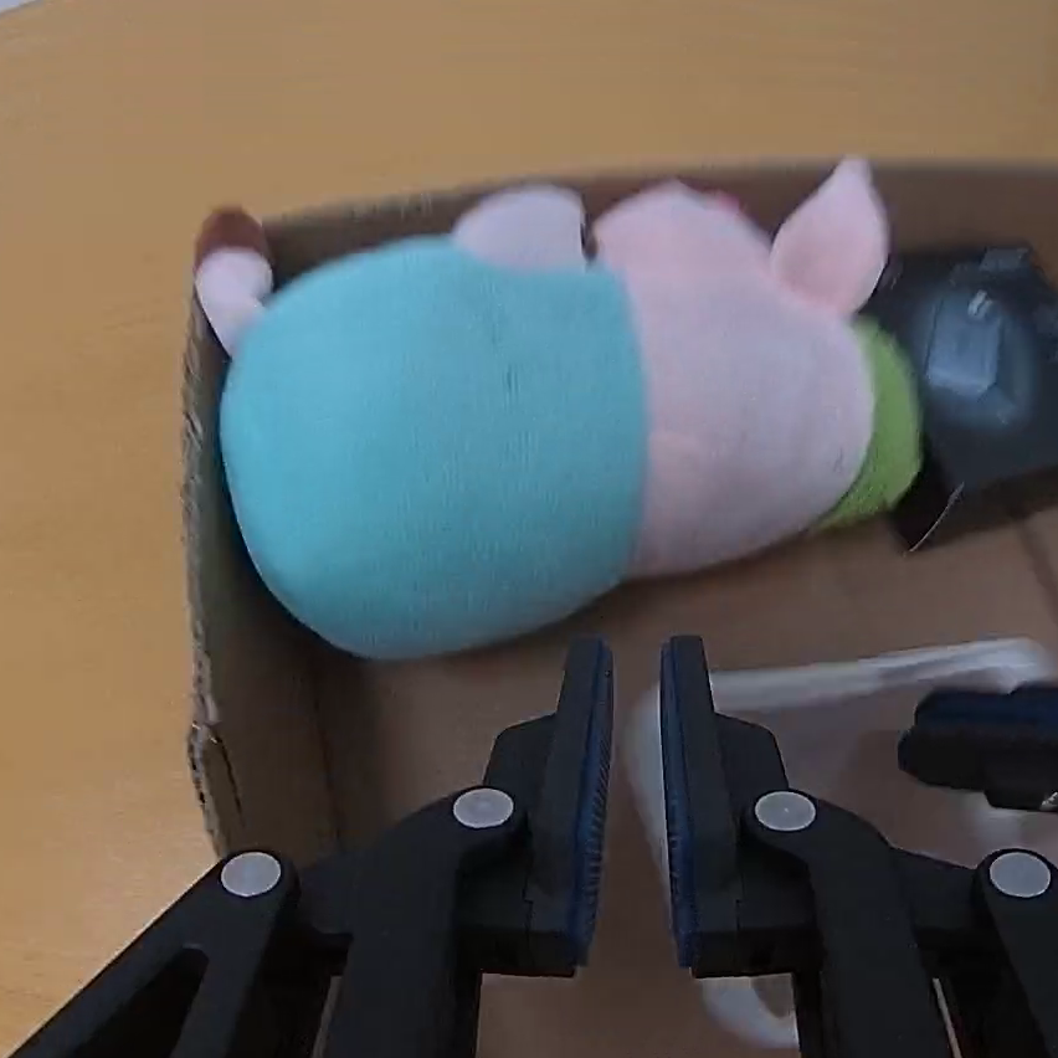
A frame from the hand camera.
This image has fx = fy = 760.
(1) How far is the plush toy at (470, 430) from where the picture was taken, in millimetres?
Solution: Looks like 144 millimetres.
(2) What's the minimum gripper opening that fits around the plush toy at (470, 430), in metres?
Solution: Somewhere near 0.101 metres.
